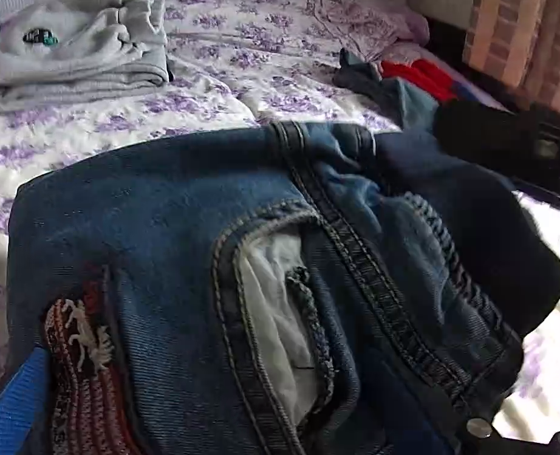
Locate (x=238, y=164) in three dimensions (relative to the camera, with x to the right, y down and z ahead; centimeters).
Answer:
(-1.5, -2.3, 13.4)

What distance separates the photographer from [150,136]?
317 mm

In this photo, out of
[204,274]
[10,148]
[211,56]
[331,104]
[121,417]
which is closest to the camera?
[121,417]

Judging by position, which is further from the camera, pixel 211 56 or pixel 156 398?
pixel 211 56

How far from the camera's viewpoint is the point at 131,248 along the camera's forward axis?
4.20 inches

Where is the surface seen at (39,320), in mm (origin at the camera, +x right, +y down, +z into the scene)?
(-75, 30, 98)

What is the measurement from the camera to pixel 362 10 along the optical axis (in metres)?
0.760

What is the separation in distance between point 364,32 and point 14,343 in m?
0.868

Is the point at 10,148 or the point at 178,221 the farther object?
the point at 10,148

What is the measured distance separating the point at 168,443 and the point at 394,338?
6.7cm

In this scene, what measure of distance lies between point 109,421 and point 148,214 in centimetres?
6.6

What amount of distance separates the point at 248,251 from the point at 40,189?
9.8 centimetres

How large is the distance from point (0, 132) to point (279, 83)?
1.232 feet

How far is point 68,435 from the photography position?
77 millimetres

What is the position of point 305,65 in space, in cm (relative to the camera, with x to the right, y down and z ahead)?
(5.4, -28.3, 61.6)

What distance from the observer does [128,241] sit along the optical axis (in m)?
0.109

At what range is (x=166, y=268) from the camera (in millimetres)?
103

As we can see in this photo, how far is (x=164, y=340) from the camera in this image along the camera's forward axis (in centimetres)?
9.1

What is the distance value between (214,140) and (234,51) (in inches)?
20.43

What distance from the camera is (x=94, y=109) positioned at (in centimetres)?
35.8

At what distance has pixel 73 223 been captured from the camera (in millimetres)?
118

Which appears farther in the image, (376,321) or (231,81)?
(231,81)

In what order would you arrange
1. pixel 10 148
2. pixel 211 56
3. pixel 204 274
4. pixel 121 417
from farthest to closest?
pixel 211 56, pixel 10 148, pixel 204 274, pixel 121 417
